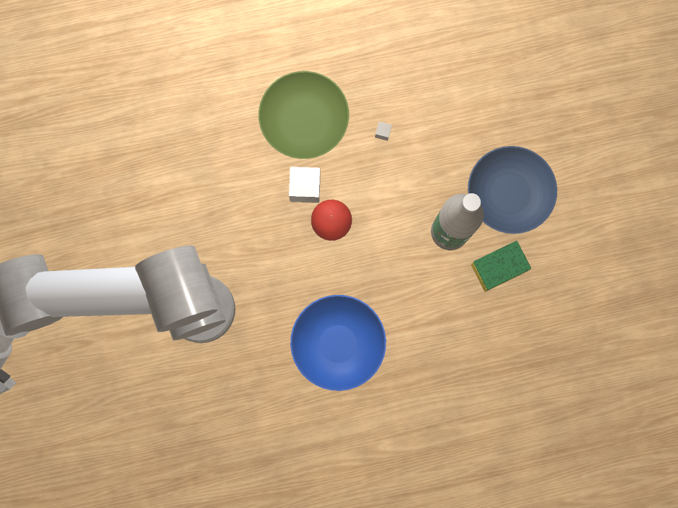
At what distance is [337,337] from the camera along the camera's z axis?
6.088 feet

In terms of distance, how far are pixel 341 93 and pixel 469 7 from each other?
0.33 meters

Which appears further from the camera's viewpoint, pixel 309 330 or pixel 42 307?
pixel 309 330

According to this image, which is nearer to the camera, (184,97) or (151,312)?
(151,312)

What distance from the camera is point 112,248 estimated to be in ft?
6.17

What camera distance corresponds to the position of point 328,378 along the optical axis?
5.995ft

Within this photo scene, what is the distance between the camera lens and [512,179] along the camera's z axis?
1902 millimetres

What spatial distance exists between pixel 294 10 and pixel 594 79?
2.055 ft

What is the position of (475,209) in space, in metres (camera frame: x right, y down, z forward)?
(0.228, -0.074, 1.591)

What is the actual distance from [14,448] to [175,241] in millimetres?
501

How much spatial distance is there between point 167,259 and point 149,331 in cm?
43.2

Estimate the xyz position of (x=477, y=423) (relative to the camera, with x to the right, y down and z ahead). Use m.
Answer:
(0.266, 0.328, 1.838)

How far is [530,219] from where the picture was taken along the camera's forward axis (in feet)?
6.17

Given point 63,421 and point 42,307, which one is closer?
point 42,307

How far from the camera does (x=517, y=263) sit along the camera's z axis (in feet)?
6.05

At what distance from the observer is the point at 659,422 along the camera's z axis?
1840 mm

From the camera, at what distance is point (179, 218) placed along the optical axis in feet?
6.21
